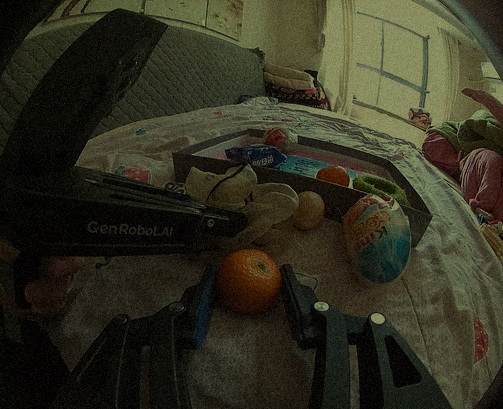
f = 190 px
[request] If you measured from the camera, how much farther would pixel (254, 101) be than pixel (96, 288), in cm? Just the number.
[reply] 80.8
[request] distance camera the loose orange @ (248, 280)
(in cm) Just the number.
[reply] 9.7
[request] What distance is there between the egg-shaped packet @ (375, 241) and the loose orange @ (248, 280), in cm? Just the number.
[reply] 7.9
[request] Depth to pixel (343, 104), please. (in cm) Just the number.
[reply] 201.4
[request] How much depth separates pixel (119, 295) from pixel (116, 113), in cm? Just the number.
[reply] 41.8
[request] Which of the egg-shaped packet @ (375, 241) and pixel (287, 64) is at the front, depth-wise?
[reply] egg-shaped packet @ (375, 241)
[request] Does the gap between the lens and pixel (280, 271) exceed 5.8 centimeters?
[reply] yes
